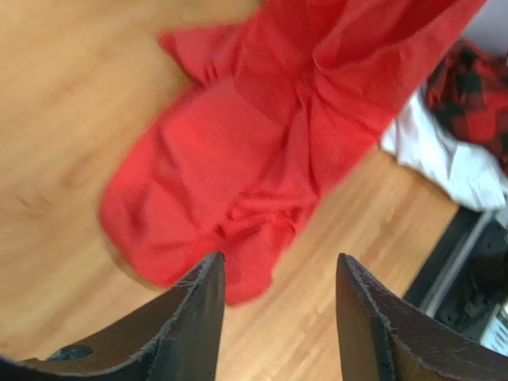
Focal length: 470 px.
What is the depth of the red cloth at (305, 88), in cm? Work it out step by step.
Physical span ≈ 24.3 cm
Edges: (224, 26), (375, 142)
Apparent span = √((375 - 224)² + (142 - 26)²) = 190 px
Depth = focal length × physical span / apparent span = 470 × 24.3 / 190 = 60.1 cm
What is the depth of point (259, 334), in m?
0.495
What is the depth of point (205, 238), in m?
0.486
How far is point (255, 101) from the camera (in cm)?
55.9
